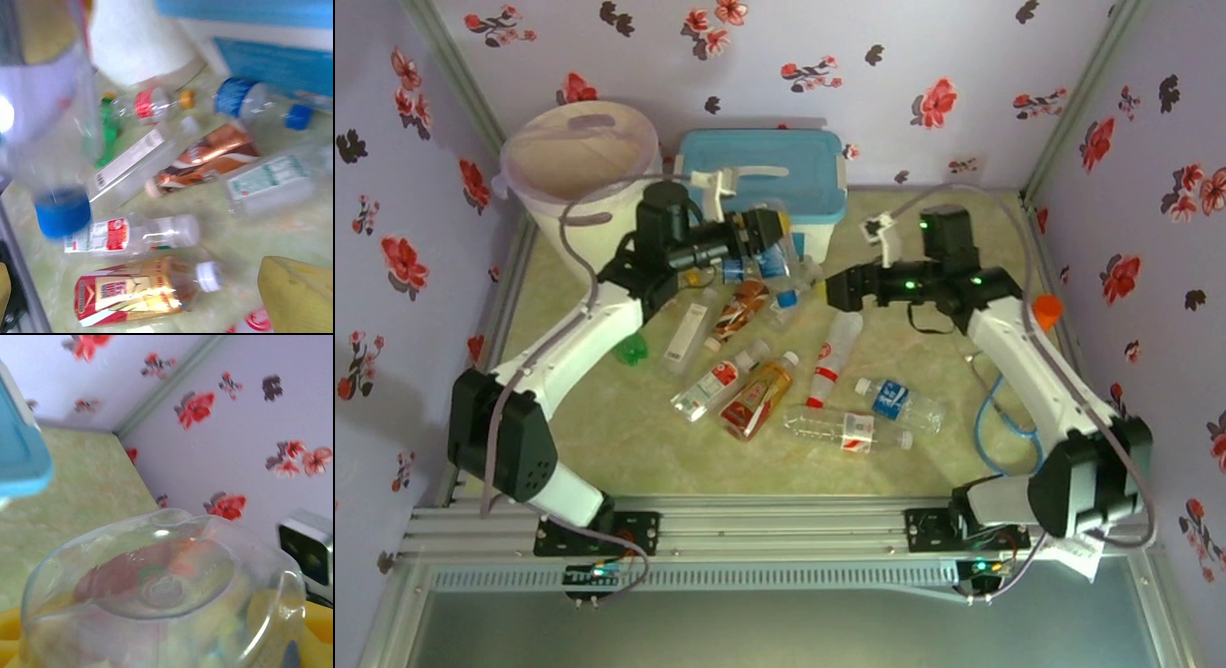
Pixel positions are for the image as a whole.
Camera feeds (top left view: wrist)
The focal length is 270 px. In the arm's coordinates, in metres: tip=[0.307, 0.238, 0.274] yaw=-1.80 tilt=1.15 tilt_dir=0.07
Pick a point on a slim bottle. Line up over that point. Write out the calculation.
Slim bottle: at (130, 163)
Going straight down, the gripper lands at: (279, 326)
Error right in the image ~ -0.130 m
Error up in the image ~ 0.220 m
Image right, in the arm's axes = (cos(yaw), sin(yaw)) = (cos(-1.80), sin(-1.80)) = (-0.227, -0.974)
Image up, in the arm's axes = (-sin(yaw), cos(yaw)) = (0.974, -0.227)
Move = error right * image right + error up * image up = -0.130 * (-0.227, -0.974) + 0.220 * (0.974, -0.227) = (0.244, 0.077) m
Goal = tip + move = (0.307, 0.238) + (0.244, 0.077) = (0.551, 0.315) m
Length of the move = sqrt(0.244**2 + 0.077**2) = 0.256 m
Lined up before the move (within 0.02 m)? 0.256 >= 0.02, so no
